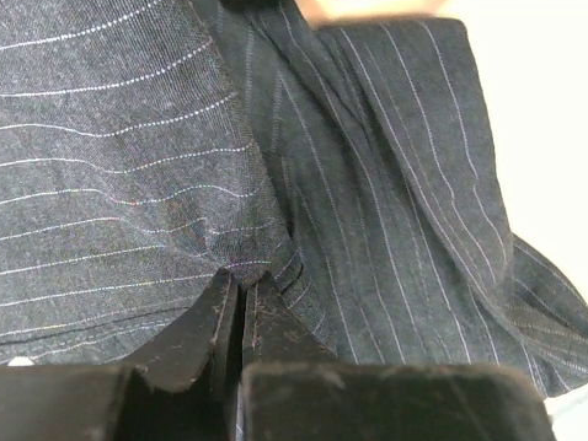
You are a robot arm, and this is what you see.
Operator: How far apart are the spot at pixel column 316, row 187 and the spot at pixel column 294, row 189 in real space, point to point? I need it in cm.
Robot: 0.8 cm.
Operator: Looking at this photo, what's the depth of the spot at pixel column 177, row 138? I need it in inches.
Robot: 5.2 in.
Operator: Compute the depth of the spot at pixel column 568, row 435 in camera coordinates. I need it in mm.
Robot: 227 mm.
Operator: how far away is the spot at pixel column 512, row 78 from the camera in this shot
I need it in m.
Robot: 0.168 m.
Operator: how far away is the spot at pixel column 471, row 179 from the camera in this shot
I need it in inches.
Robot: 6.5 in.
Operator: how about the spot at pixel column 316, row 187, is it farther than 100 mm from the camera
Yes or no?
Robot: Yes.
